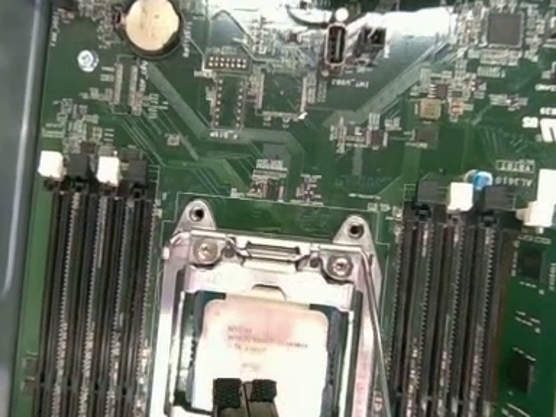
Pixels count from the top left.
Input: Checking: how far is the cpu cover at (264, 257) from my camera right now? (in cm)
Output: approximately 19.9 cm
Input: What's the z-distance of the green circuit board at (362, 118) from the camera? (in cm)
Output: approximately 20.4 cm
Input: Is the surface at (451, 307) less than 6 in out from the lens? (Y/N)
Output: N
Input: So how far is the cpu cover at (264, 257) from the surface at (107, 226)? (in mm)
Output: approximately 57 mm
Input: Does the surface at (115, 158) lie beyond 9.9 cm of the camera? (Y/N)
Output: Y
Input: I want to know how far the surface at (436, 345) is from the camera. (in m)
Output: approximately 0.203 m
